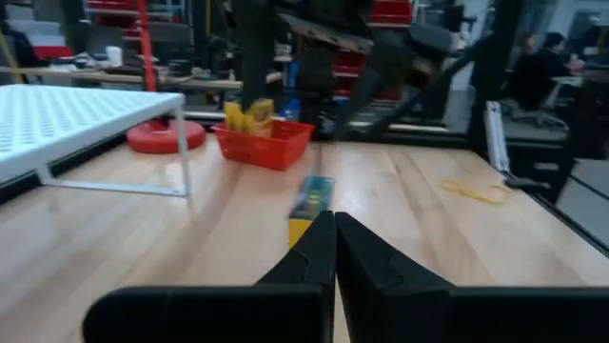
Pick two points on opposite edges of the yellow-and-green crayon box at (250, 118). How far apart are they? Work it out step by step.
True span ≈ 8.3 cm
Edges: (225, 118), (272, 118)
Span in pixels = 272 − 225 = 47 px
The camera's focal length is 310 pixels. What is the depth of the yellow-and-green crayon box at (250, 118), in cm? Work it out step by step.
Depth = focal length × true span / span in pixels = 310 × 8.3 / 47 = 54.7 cm
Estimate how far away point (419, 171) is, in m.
0.545
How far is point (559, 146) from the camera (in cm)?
66.1
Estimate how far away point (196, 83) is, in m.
1.834
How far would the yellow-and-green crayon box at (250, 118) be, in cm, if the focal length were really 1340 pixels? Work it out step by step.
Depth = focal length × true span / span in pixels = 1340 × 8.3 / 47 = 236.6 cm
